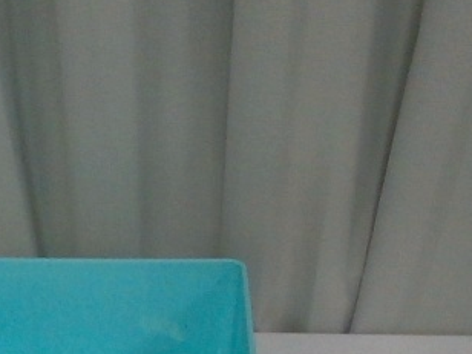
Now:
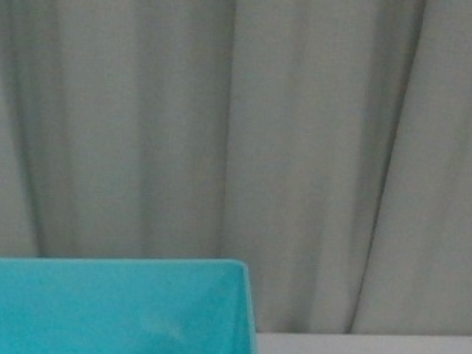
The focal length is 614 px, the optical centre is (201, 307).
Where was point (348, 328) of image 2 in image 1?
[347, 327]
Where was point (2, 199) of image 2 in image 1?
[1, 199]
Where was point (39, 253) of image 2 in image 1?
[37, 253]
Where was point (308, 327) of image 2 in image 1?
[307, 326]
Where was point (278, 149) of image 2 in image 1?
[276, 149]
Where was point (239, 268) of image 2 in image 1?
[238, 268]
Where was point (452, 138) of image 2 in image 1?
[450, 138]
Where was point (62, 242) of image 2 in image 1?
[60, 242]
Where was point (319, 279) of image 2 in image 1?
[318, 279]
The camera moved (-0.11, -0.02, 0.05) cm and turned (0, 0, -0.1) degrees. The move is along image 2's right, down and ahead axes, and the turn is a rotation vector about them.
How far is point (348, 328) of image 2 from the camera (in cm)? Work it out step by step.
In image 1: (347, 327)
Lens distortion: small
With the camera's turn undone = (347, 327) rotated by (0, 0, 0.1) degrees = (347, 327)
Disparity in x = 347 - 348 = -1 px, too small to triangulate
Estimated depth ≈ 58.7 cm
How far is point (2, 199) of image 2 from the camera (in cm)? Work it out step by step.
In image 1: (1, 199)
Lens distortion: small
With the camera's turn undone = (1, 199) rotated by (0, 0, 0.1) degrees = (1, 199)
Disparity in x = 1 - 2 = -1 px, too small to triangulate
Estimated depth ≈ 49.9 cm
